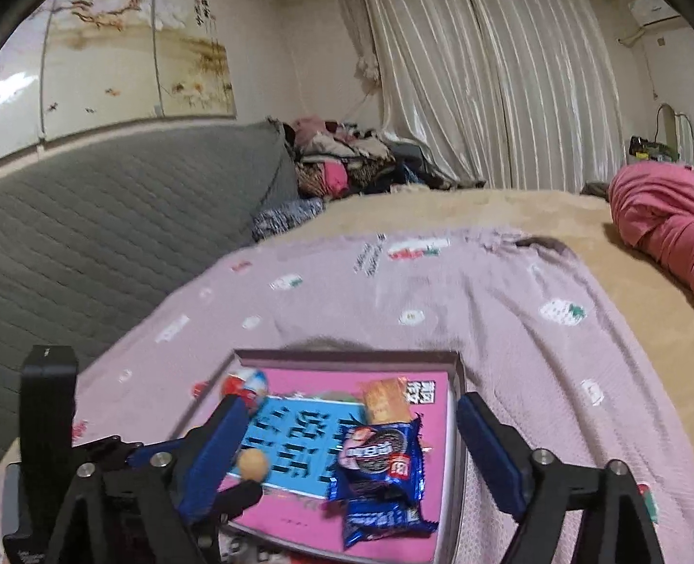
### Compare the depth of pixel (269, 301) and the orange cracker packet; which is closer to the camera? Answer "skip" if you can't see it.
The orange cracker packet

